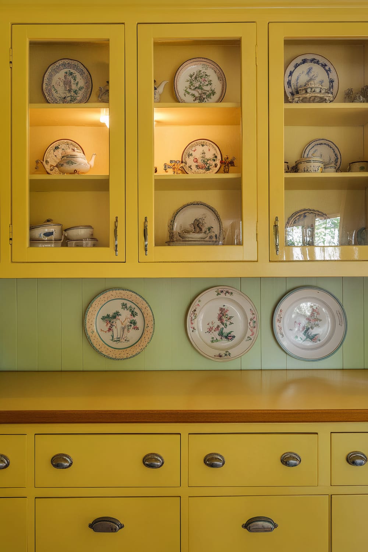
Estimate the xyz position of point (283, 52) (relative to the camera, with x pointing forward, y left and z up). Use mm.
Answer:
(1379, -365, 819)

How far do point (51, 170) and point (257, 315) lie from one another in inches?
41.7

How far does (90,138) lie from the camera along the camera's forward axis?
4.59ft

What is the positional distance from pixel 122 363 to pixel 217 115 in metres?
1.12

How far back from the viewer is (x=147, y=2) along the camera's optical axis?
4.47ft

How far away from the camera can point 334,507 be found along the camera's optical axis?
1.22 metres

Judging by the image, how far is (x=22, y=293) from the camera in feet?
5.64

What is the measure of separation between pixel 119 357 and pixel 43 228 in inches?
26.1

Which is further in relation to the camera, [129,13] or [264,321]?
[264,321]

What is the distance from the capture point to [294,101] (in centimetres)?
140

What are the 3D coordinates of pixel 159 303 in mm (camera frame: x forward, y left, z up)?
(1724, 112, -127)

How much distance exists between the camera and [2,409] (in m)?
1.23

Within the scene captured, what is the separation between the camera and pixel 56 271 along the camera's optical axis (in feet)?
4.56

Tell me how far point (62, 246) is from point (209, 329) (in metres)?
0.74

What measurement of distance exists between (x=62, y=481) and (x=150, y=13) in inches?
65.1

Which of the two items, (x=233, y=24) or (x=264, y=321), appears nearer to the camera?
(x=233, y=24)

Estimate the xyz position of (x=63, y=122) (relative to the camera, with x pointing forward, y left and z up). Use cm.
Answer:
(141, 45, 58)

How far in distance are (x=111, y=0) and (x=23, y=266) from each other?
3.32 ft

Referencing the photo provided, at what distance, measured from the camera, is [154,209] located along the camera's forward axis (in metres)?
1.39

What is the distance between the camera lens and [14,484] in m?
1.22
